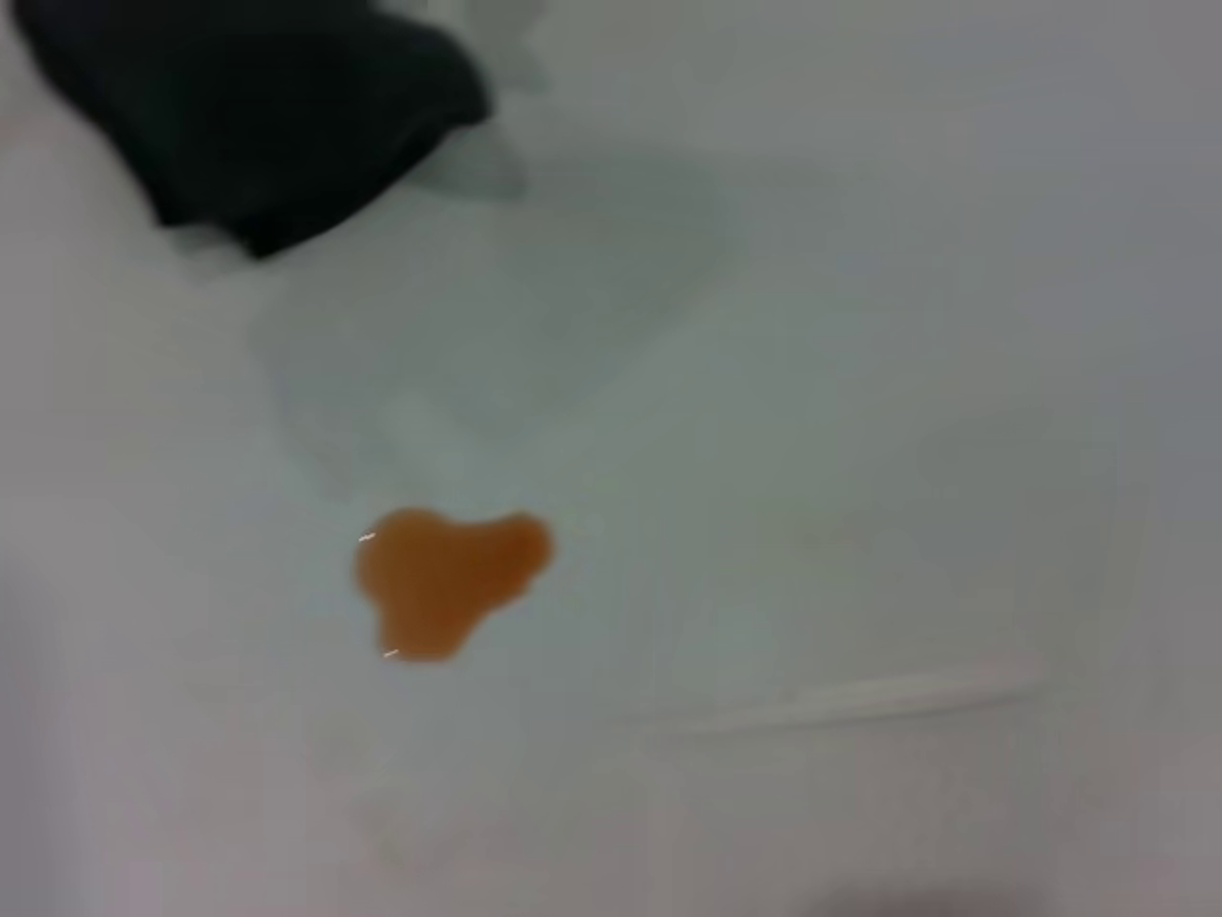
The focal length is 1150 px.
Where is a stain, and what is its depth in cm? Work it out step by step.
Location: (449, 574)
Edges: (358, 584), (529, 584)
Apparent size = 529 - 358 = 171 px
Real size: about 3.9 cm
Depth = focal length * real size / apparent size = 1150 * 3.9 / 171 = 26.2 cm
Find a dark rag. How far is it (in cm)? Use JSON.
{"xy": [249, 94], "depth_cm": 28.8}
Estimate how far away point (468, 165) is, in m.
0.311
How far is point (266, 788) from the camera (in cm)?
24.4
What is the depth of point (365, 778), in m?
0.247
